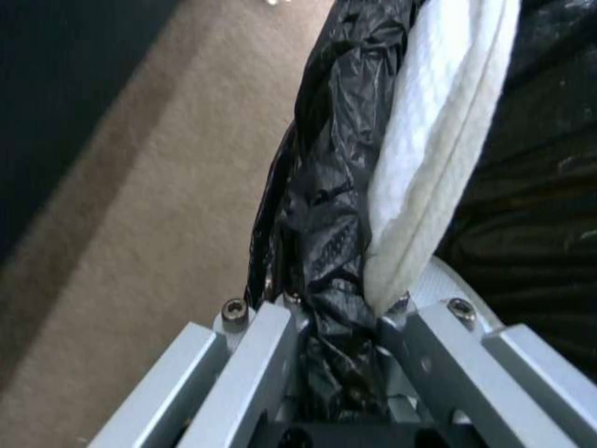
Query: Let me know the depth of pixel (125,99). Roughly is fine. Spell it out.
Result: five hundred eleven millimetres
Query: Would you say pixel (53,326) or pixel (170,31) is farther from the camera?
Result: pixel (170,31)
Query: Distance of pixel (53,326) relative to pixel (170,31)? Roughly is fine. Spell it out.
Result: four hundred forty-two millimetres
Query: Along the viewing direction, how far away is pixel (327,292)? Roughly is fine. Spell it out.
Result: ninety-five millimetres
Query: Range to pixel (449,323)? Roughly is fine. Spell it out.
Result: eighty-one millimetres
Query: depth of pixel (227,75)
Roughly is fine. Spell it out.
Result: six hundred twenty-seven millimetres
